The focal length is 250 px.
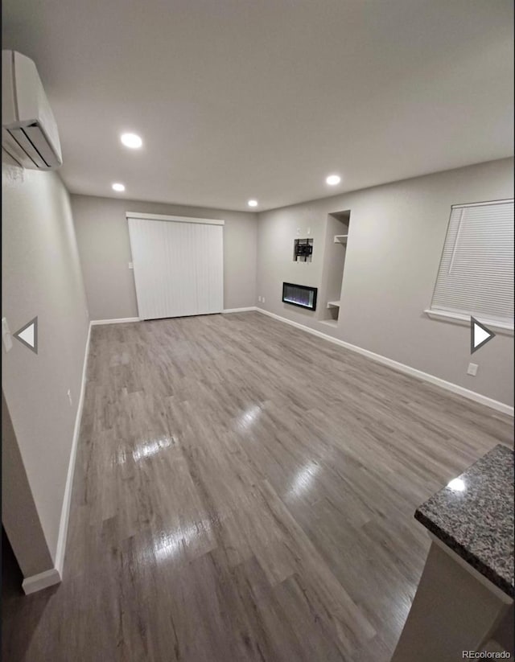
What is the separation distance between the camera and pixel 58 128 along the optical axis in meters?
1.84

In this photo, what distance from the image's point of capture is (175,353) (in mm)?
3600

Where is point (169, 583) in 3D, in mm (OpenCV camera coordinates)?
(-386, 1108, 1114)

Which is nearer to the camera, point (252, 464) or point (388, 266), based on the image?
point (388, 266)

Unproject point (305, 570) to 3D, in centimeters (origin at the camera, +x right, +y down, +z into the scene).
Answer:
(22, 111, 118)

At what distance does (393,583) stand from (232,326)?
4153mm

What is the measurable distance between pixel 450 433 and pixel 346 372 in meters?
1.28

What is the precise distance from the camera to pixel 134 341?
4.01 m

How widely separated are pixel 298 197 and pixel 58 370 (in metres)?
3.77

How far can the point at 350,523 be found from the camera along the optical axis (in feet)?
4.59

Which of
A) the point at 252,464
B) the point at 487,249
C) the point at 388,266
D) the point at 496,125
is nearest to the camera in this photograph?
the point at 496,125

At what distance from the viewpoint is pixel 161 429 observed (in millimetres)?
2086

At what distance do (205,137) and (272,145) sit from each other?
53cm

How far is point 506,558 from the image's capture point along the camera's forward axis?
41 cm

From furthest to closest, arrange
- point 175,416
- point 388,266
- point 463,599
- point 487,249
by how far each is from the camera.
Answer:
point 175,416 → point 388,266 → point 463,599 → point 487,249

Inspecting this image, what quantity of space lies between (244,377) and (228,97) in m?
2.42

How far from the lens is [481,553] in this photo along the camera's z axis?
0.44 metres

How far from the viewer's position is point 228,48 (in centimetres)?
110

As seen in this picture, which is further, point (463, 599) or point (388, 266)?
point (388, 266)

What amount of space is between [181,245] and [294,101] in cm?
396

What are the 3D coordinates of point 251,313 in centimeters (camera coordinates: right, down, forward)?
(-14, -42, 597)

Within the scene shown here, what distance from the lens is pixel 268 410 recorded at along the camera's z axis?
7.76ft

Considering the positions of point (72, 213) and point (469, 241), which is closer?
point (469, 241)
